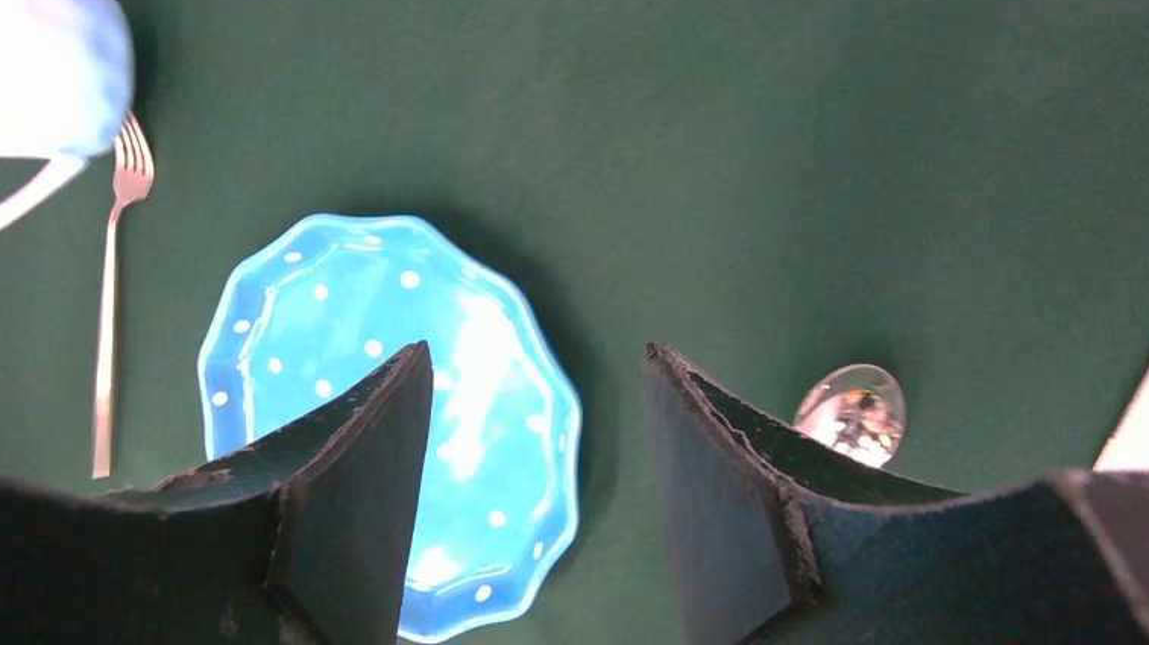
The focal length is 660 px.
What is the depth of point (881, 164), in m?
0.227
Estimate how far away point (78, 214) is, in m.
0.362
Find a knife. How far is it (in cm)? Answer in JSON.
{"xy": [1139, 448], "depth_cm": 21.5}
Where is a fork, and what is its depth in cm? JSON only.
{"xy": [132, 158], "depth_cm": 34.1}
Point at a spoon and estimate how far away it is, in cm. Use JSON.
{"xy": [852, 405], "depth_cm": 22.4}
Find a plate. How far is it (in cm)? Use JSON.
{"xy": [360, 284], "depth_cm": 29.8}
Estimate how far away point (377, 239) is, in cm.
28.3
